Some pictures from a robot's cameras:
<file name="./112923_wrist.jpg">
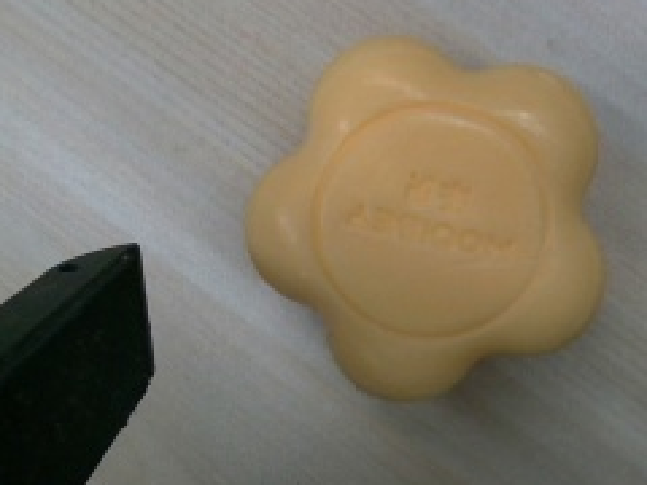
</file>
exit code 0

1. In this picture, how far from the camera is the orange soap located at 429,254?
96 mm.
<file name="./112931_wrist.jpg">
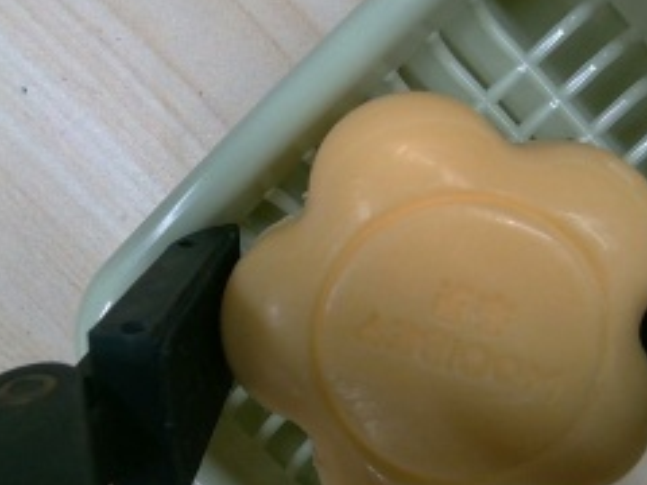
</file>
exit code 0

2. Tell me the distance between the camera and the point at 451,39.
107 mm.
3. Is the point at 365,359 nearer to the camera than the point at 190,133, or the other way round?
The point at 365,359.
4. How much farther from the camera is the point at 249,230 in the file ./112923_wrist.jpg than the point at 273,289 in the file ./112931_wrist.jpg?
29 mm.
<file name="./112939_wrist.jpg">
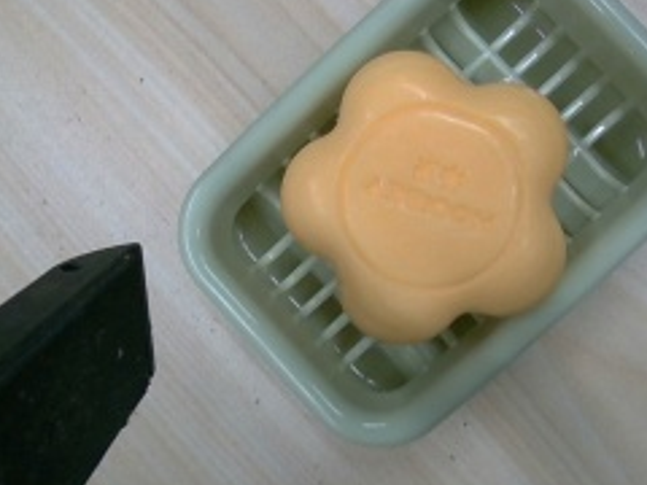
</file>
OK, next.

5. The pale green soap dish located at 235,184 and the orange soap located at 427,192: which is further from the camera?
The pale green soap dish.
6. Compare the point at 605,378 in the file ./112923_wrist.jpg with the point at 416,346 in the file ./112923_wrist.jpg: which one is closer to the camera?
The point at 416,346 in the file ./112923_wrist.jpg.
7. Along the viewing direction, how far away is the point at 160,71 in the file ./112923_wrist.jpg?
137 mm.
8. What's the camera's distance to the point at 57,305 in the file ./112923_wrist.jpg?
75 mm.
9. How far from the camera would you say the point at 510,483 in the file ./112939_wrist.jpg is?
170 mm.
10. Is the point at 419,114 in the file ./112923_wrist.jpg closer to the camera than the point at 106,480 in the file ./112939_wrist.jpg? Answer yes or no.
Yes.
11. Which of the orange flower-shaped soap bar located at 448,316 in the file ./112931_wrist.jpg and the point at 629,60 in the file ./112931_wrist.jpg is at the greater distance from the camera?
The point at 629,60 in the file ./112931_wrist.jpg.
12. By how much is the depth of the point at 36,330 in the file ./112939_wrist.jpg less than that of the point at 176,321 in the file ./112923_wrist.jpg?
72 mm.
